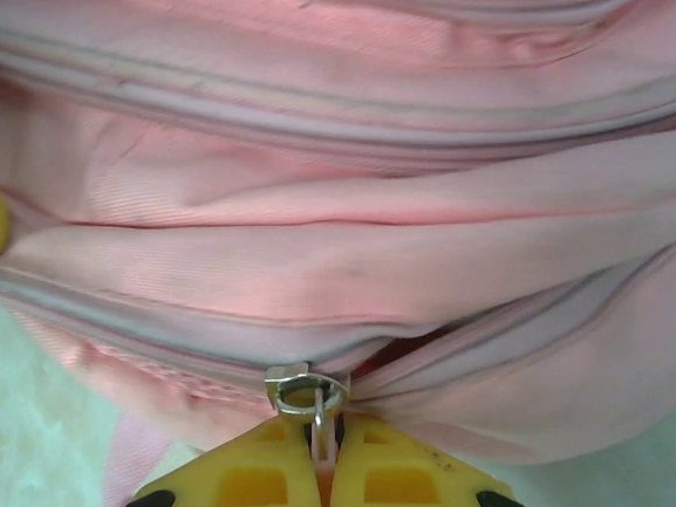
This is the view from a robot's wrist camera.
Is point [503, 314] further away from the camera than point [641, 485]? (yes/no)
no
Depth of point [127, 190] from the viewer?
Approximately 9 centimeters.
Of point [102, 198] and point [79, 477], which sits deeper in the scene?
Point [79, 477] is the more distant one.
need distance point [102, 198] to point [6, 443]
Somewhere around 19 centimeters.
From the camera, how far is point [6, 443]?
The camera is 21 centimeters from point [6, 443].
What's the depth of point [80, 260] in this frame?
About 9 centimeters from the camera.
